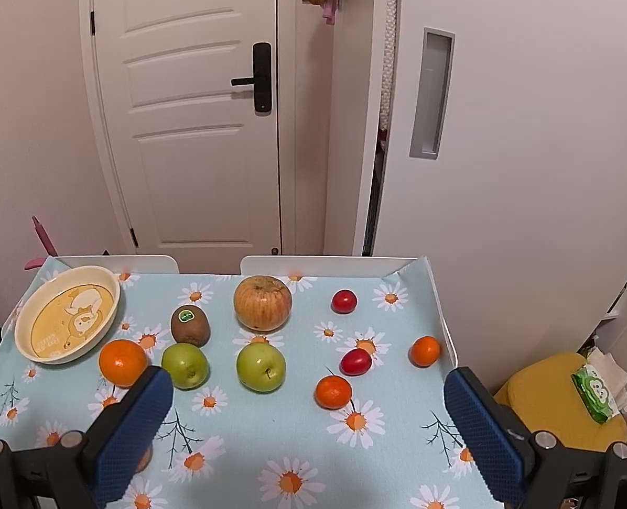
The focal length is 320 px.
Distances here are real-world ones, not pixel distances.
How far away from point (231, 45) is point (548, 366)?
147.4 cm

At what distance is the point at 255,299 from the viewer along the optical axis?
1.206 feet

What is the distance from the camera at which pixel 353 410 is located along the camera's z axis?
314mm

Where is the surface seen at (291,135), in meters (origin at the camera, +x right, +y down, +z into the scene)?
(-0.085, -0.467, 1.197)

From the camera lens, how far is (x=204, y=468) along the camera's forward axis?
251 mm

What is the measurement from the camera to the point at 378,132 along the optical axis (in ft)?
1.446

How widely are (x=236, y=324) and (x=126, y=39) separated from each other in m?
1.241

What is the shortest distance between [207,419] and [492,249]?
1.865 feet

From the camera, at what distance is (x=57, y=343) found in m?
0.344

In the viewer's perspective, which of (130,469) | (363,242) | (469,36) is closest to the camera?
(130,469)

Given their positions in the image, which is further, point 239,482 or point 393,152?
point 393,152

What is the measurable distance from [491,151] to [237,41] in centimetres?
97.5

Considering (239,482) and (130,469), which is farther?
(239,482)

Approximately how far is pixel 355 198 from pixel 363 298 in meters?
0.179

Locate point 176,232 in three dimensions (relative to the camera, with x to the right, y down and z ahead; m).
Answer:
(-0.658, -0.115, 1.451)

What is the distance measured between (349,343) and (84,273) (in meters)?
0.442

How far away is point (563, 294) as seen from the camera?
0.666 metres

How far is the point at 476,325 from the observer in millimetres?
706

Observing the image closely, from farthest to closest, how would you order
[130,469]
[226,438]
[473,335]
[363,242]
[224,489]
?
[473,335] → [363,242] → [226,438] → [224,489] → [130,469]

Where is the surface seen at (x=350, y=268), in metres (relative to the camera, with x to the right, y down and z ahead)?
(0.056, 0.021, 0.480)

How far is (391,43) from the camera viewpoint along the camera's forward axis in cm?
35.8

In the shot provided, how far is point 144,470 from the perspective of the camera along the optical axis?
238mm

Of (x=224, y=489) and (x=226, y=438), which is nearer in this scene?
(x=224, y=489)
